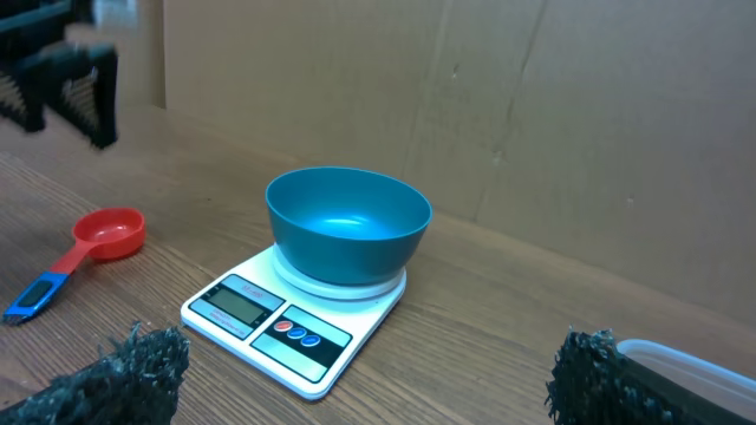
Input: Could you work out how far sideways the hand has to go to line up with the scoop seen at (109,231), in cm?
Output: Something like 29.3 cm to the left.
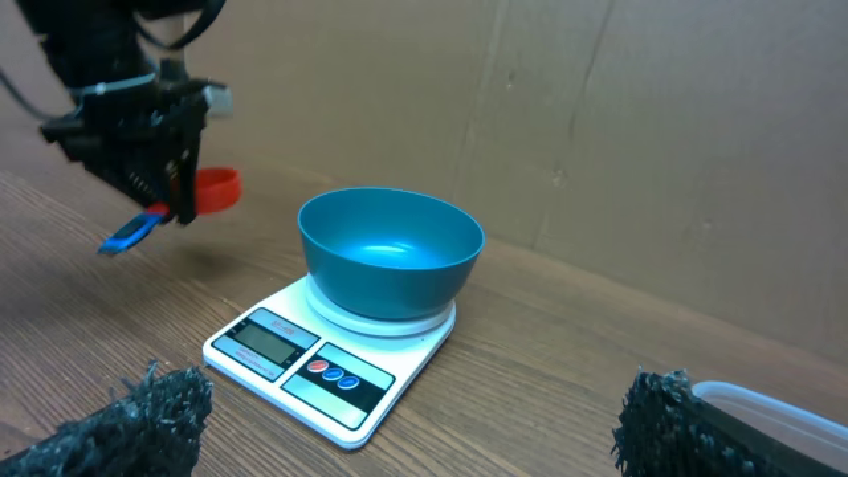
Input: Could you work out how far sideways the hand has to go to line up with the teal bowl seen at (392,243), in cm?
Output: Something like 3.3 cm to the left.
